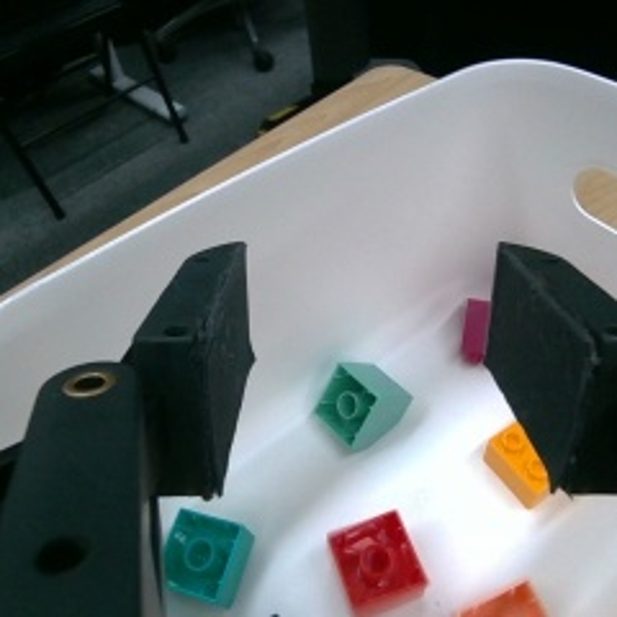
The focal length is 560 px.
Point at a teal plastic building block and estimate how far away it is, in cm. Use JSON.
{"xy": [366, 402], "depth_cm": 27.6}
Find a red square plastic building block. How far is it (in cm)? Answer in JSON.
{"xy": [384, 577], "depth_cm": 22.8}
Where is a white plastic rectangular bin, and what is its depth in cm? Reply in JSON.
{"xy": [371, 214], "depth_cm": 25.2}
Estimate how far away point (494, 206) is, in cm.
29.1
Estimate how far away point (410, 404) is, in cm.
29.7
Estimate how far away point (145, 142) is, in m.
1.759
